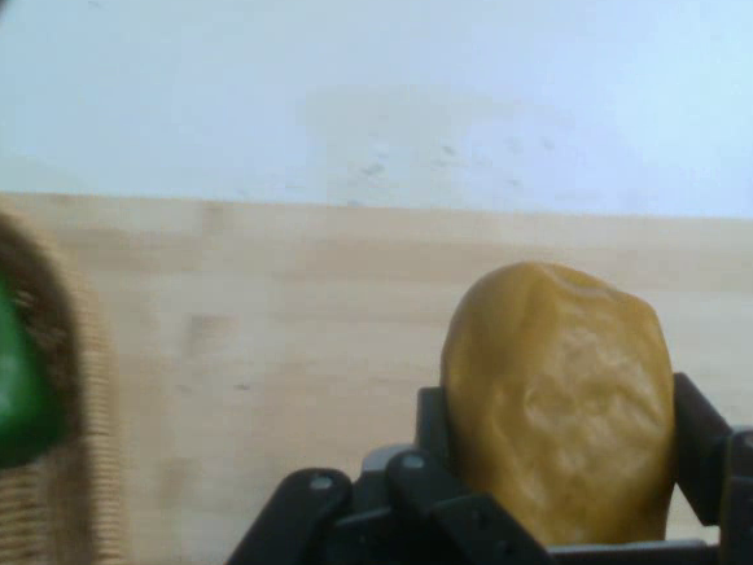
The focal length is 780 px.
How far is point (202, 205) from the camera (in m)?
0.427
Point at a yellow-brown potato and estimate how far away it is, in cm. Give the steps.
Position in the image: (557, 403)
Edge pixels: (448, 407), (672, 399)
Size in the image = √((672 - 448)² + (407 - 399)²) = 224 px
Actual size ≈ 4.5 cm
Distance from the camera = focal length · actual size / size in the image = 780 · 4.5 / 224 = 15.7 cm
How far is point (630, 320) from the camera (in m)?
0.163
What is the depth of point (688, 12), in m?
0.531
